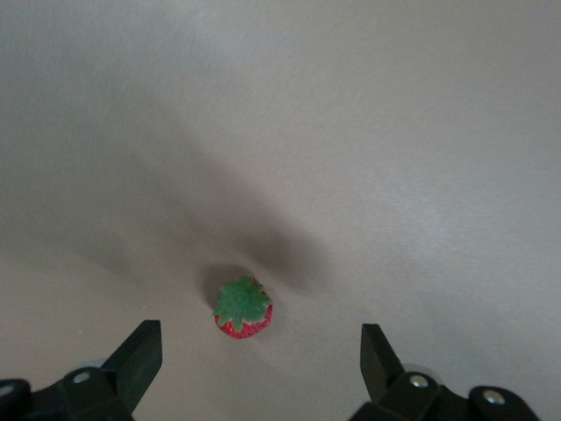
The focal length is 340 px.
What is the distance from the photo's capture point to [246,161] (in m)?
0.183

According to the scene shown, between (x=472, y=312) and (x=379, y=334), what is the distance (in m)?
0.102

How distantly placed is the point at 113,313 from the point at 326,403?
0.469ft

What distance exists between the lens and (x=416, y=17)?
17.1 centimetres

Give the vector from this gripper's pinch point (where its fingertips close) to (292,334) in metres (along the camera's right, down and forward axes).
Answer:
(0.016, 0.010, 0.041)

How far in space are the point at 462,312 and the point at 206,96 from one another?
19.4 cm

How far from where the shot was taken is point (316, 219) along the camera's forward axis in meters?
0.191

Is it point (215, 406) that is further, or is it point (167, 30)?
point (215, 406)

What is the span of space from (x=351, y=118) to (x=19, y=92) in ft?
0.564

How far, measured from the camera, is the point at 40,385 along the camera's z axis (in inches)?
8.14

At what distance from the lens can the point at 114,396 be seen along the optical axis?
0.295 ft

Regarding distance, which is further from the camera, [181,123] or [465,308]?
[465,308]

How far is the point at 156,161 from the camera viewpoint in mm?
182

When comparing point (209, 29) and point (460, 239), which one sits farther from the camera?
point (460, 239)

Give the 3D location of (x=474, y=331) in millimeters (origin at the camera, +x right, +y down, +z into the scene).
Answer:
(118, 73, 208)

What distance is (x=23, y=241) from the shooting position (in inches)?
7.43

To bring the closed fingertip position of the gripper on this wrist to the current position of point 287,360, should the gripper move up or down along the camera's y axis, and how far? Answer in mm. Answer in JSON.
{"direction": "down", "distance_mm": 27}

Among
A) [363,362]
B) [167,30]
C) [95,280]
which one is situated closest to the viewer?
[363,362]

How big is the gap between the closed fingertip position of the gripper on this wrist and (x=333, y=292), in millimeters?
56

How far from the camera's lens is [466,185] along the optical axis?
0.189 metres

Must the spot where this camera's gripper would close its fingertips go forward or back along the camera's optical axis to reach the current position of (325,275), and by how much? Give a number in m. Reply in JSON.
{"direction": "forward", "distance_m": 0.034}

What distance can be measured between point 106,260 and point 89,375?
0.327 ft

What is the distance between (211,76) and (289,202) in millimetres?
77

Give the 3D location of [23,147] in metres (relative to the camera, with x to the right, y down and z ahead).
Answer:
(-0.138, -0.035, 0.179)

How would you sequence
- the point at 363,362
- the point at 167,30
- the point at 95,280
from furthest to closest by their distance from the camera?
1. the point at 95,280
2. the point at 167,30
3. the point at 363,362

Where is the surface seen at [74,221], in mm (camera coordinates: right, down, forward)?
(-116, 4, 187)

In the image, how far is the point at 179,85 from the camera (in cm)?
17.5
